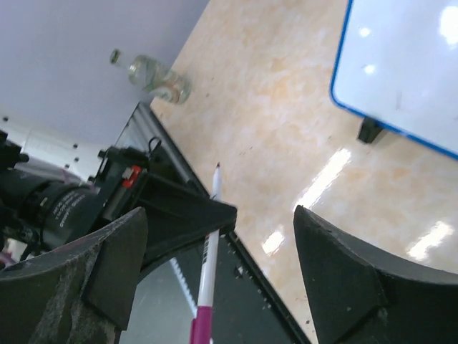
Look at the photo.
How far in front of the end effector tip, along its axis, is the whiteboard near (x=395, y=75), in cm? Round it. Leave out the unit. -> 17
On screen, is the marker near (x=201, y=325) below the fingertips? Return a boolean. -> true
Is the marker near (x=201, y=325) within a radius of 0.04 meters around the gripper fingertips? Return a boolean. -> false
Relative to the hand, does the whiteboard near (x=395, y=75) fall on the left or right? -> right
